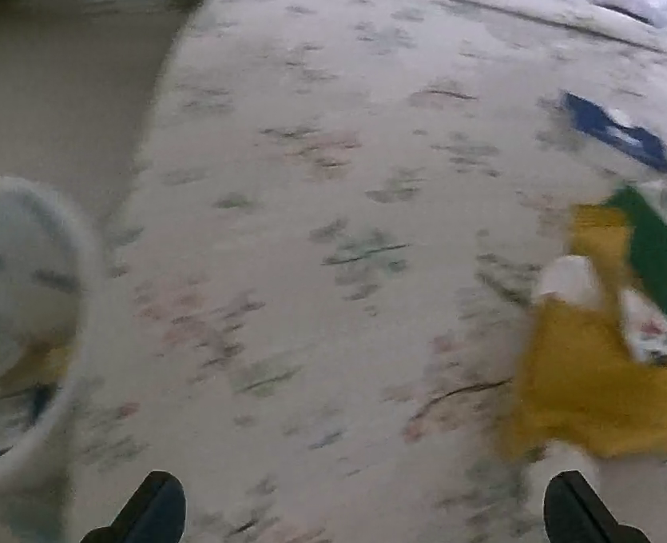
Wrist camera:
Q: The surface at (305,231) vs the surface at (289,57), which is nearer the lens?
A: the surface at (305,231)
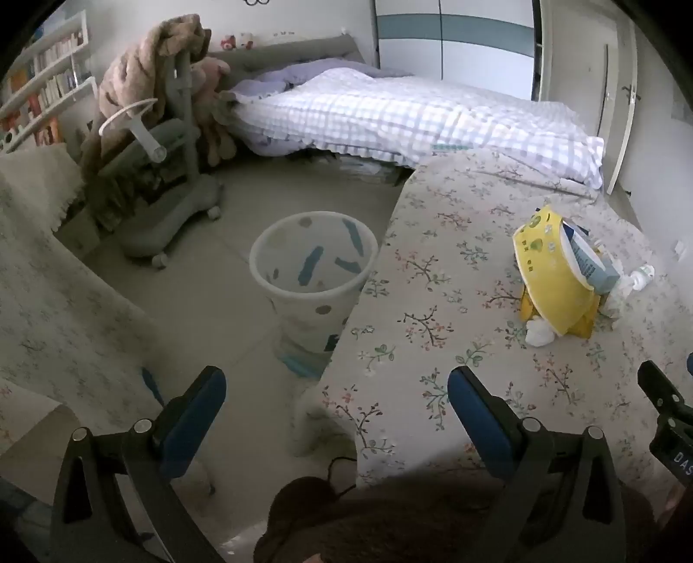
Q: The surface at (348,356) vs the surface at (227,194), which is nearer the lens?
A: the surface at (348,356)
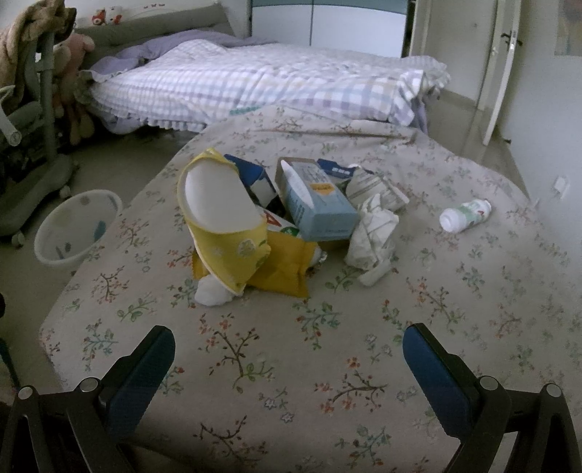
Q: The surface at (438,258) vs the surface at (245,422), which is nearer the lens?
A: the surface at (245,422)
